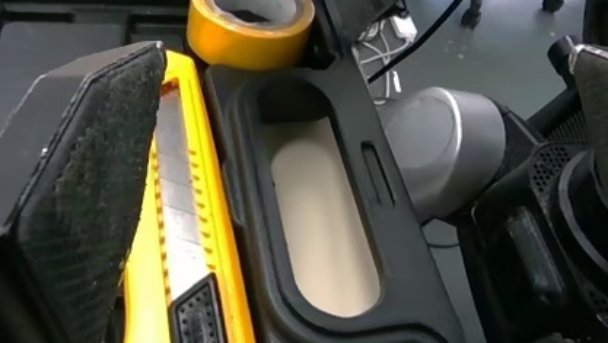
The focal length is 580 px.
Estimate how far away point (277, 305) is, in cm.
15.4
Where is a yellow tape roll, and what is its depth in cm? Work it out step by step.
Pixel: (248, 25)
Opposite edges: (190, 11), (309, 25)
Size in the image = sqrt((309 - 190)**2 + (25 - 11)**2) = 120 px
Real size ~ 4.5 cm
Depth = focal length * real size / size in the image = 580 * 4.5 / 120 = 21.8 cm
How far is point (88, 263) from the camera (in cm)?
6.9
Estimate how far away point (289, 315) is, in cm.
15.2
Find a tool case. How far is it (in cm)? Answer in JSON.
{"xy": [67, 10], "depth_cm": 22.8}
